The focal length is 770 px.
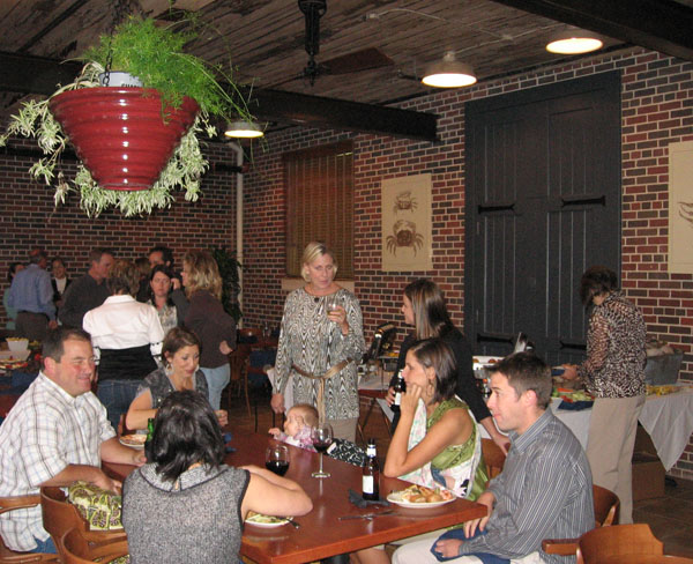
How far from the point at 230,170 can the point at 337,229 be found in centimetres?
259

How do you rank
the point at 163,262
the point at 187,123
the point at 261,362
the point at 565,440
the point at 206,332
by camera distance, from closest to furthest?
the point at 187,123, the point at 565,440, the point at 206,332, the point at 163,262, the point at 261,362

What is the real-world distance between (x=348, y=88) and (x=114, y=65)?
638cm

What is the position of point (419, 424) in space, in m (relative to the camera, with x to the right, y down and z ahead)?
(0.33, 0.64, 3.42)

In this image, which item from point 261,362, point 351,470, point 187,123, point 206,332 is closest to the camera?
point 187,123

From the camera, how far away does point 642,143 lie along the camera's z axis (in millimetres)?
6496

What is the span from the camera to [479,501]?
2.99 m

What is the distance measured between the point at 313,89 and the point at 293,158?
2.54 meters

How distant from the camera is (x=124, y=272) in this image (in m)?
5.16

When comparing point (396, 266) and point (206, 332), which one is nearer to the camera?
point (206, 332)

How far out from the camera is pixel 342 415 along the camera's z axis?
443 centimetres

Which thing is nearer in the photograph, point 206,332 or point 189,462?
point 189,462

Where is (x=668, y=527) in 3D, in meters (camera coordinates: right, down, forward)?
(2.13, 1.63, 5.09)

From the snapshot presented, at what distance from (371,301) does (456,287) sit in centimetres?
149

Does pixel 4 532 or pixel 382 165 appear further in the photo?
pixel 382 165

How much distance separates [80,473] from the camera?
301cm

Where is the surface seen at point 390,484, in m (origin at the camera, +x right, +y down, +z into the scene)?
(0.18, 0.80, 3.03)

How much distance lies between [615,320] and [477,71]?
3405 mm

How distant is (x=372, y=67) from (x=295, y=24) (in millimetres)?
1269

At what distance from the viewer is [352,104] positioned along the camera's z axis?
7.78 metres

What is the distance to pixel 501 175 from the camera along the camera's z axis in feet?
25.2

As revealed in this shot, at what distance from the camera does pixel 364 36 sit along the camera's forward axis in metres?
6.26

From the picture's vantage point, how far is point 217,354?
5.66 m
